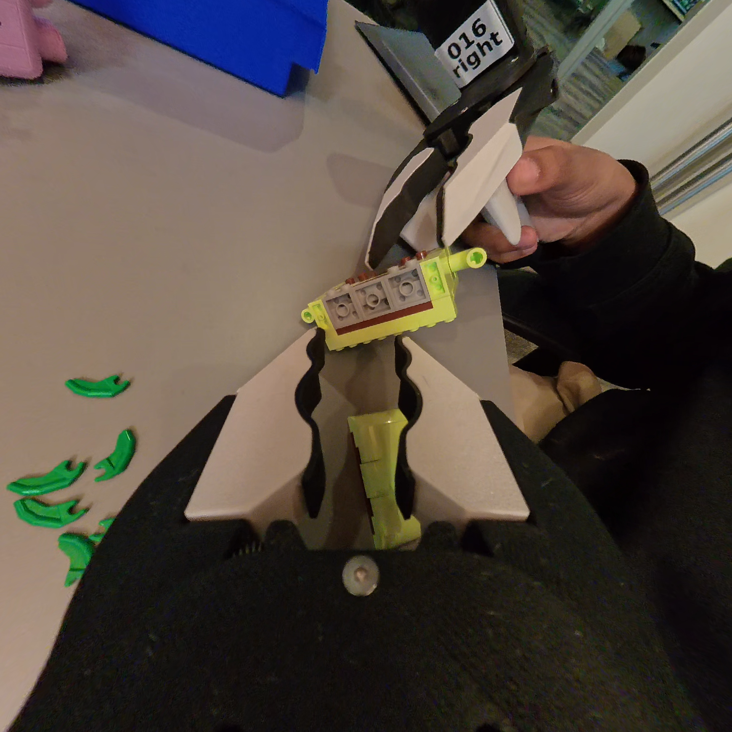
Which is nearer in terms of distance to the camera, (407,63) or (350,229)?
(350,229)

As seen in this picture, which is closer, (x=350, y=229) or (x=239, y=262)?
(x=239, y=262)

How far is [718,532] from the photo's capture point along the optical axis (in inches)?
6.22

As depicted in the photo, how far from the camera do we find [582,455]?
0.217 meters

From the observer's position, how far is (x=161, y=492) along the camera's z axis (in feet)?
0.219

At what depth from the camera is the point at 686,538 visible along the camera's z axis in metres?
0.162

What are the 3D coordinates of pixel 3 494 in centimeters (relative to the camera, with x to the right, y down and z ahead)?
(-12.0, 4.2, 10.2)

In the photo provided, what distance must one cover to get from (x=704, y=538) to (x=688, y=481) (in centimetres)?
3.0

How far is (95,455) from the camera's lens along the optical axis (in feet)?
0.377

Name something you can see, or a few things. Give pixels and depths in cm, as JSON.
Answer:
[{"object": "blue bin", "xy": [222, 36], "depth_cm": 19.6}, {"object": "grey table", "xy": [158, 237], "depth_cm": 15.5}, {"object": "pink block", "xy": [23, 47], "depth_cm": 14.2}, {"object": "lime-green lego build", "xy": [384, 309], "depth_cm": 13.9}]

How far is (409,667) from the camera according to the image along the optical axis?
41 millimetres

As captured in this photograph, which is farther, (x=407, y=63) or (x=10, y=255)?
(x=407, y=63)

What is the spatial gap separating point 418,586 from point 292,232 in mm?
192

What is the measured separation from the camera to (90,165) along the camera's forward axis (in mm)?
153

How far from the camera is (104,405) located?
12.1 cm

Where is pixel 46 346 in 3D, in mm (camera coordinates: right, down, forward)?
(-125, -8, 120)

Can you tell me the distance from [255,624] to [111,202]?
0.632ft
